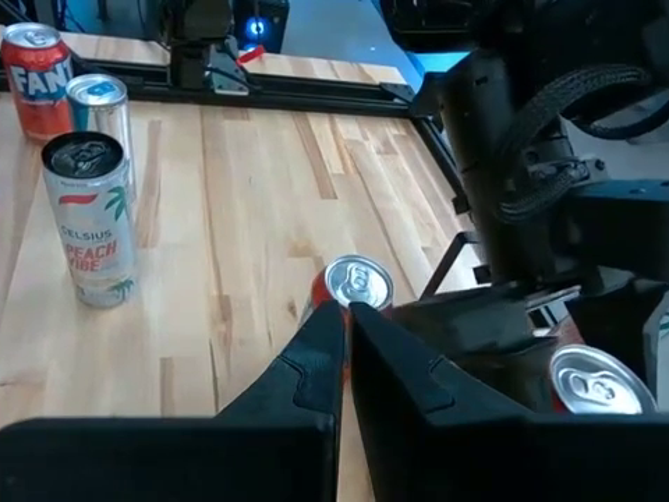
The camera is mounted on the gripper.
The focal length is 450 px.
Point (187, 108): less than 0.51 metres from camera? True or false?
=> False
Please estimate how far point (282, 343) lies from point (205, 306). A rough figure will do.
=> 0.08 metres
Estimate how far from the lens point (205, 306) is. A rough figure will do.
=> 0.44 metres
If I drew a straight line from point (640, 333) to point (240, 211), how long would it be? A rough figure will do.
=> 0.41 metres
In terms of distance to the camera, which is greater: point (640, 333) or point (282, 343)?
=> Point (282, 343)
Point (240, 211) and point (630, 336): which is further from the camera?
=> Point (240, 211)
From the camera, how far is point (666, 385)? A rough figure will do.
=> 1.63 metres
